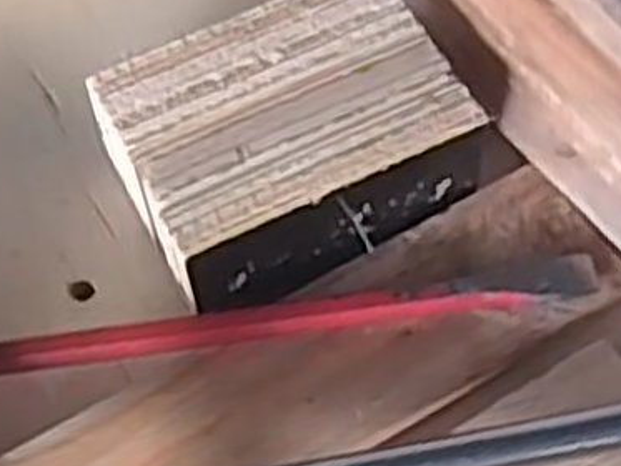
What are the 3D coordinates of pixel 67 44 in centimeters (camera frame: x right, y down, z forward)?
(-10.7, -8.3, 53.2)

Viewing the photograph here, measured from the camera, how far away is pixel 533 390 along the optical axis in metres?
0.422

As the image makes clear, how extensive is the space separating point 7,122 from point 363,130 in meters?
0.170

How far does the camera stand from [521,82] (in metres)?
0.457

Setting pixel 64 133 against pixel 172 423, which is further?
pixel 64 133

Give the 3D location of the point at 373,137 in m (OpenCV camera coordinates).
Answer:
(0.022, -0.034, 0.425)

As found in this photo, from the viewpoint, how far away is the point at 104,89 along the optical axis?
0.443 meters

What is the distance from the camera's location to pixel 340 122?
42.8 cm

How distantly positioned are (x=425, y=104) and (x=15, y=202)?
17.4 centimetres

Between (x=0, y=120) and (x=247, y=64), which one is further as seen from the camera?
(x=0, y=120)

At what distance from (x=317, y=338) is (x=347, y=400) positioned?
2.6cm

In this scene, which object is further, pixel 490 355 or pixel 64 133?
pixel 64 133

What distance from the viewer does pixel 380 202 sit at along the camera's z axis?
17.25 inches

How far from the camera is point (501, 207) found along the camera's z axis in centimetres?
46.2

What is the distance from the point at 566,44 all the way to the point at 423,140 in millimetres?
68

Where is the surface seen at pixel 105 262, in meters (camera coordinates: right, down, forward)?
(-0.081, 0.011, 0.474)

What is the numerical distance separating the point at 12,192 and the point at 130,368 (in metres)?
0.098

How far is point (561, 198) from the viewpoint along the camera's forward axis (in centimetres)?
46.2

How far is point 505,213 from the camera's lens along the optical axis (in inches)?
18.12

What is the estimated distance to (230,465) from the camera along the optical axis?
40.7 centimetres
